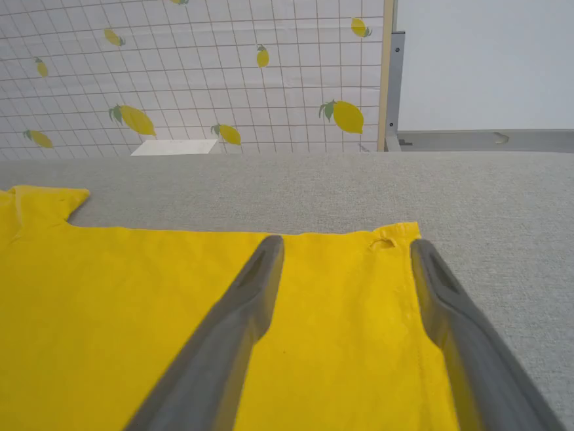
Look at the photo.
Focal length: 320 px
nearer to lens (the spot at <533, 191> / the spot at <181, 157>)	The spot at <533, 191>
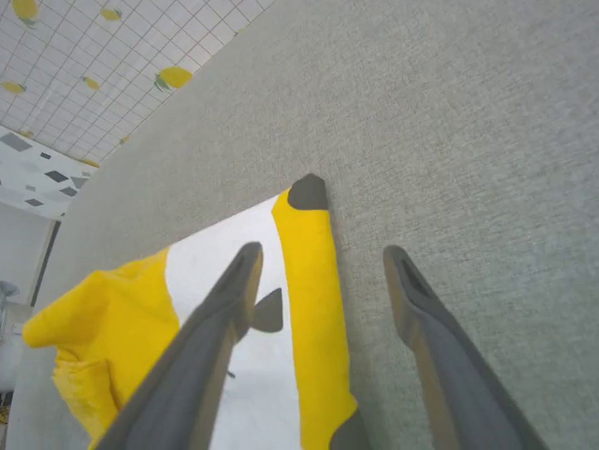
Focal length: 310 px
nearer to lens (the spot at <461, 413> / the spot at <356, 194>)	The spot at <461, 413>
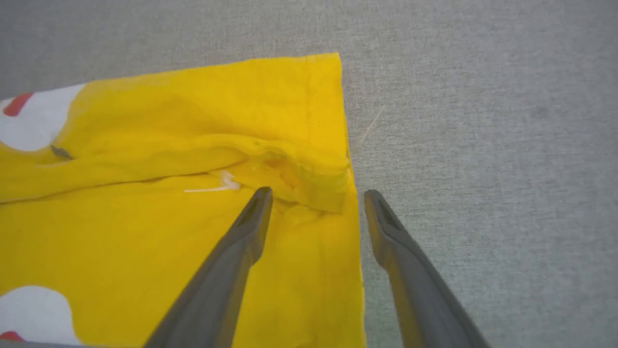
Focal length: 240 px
nearer to lens (the spot at <410, 206> / the spot at <112, 15>)	The spot at <410, 206>
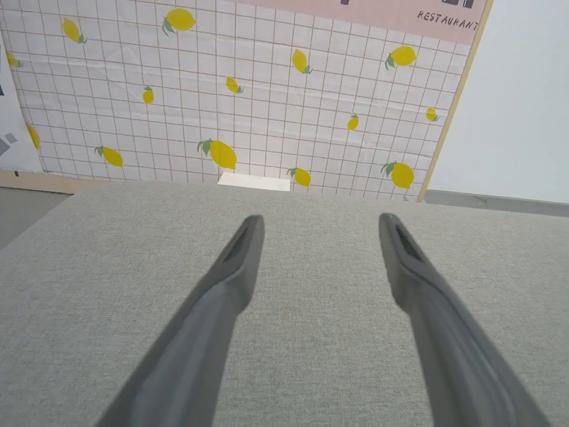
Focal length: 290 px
nearer to lens (the spot at <342, 105> / the spot at <479, 299>)	The spot at <479, 299>
